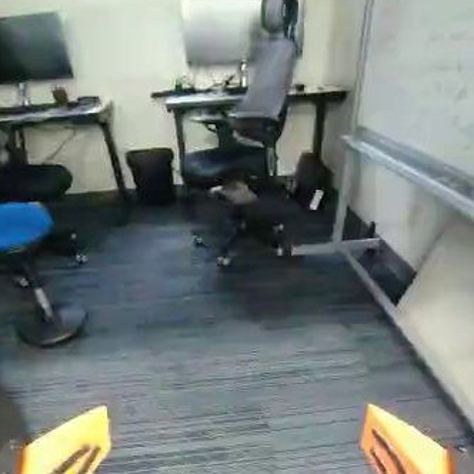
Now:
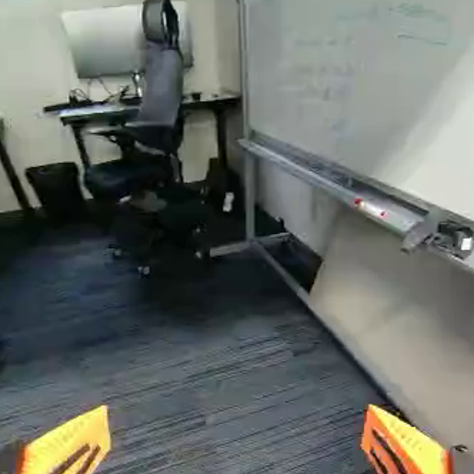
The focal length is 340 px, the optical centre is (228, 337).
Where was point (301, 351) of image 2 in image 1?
[379, 368]
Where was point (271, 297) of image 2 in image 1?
[353, 306]
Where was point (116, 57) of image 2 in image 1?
[226, 46]
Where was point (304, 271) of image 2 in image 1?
[393, 283]
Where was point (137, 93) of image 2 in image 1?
[242, 83]
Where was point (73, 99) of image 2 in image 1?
[179, 86]
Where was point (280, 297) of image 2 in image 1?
[363, 307]
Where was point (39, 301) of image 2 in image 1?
[123, 279]
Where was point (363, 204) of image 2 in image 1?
out of view
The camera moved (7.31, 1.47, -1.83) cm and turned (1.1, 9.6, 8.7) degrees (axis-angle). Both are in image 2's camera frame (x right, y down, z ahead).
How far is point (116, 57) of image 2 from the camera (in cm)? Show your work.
Match in image 1: (226, 46)
Lens distortion: small
Without the rotation = (226, 46) rotated by (-1.1, -9.6, -8.7) degrees = (125, 58)
Shift in x = 125 - 116 = 9 px, too small to triangulate
Estimated depth ≈ 231.9 cm
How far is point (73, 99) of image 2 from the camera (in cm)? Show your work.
Match in image 1: (179, 86)
Lens distortion: small
Without the rotation = (179, 86) rotated by (-1.1, -9.6, -8.7) degrees = (81, 99)
Shift in x = 81 - 73 = 8 px, too small to triangulate
Estimated depth ≈ 244.4 cm
